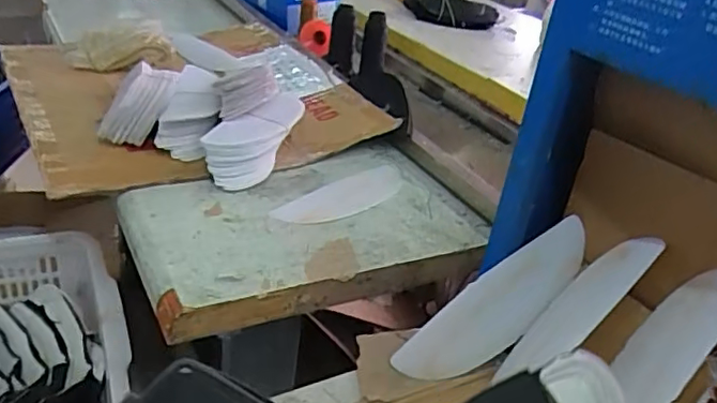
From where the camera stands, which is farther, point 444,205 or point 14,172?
point 14,172

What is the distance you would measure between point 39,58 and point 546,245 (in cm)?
91.1

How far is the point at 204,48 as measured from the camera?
122.7cm

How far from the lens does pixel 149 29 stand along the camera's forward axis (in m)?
1.121

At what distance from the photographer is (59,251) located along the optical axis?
895 millimetres

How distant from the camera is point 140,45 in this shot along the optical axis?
1.072m

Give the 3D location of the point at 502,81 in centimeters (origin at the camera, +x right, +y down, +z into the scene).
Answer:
(24.3, -20.2, 105.6)

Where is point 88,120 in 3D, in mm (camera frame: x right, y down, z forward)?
(-389, -116, 899)

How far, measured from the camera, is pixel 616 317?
53.9 centimetres

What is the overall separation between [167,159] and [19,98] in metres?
0.360

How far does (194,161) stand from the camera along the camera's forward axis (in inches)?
31.63

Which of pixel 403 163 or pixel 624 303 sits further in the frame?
pixel 403 163

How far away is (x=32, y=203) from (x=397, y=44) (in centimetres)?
89.7

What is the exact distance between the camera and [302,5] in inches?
51.69

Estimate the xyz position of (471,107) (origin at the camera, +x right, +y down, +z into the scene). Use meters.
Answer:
(0.192, -0.160, 1.065)

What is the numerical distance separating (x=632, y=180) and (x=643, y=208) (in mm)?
26

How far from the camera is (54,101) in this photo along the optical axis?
98.2 centimetres

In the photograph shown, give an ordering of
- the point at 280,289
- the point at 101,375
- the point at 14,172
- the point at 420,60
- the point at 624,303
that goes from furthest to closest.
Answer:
the point at 14,172 → the point at 420,60 → the point at 101,375 → the point at 280,289 → the point at 624,303

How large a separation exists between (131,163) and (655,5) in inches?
24.79

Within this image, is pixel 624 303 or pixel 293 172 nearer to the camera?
pixel 624 303

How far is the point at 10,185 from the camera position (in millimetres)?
1518

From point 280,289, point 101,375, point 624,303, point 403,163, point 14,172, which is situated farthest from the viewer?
point 14,172

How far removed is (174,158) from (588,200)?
51.4 centimetres
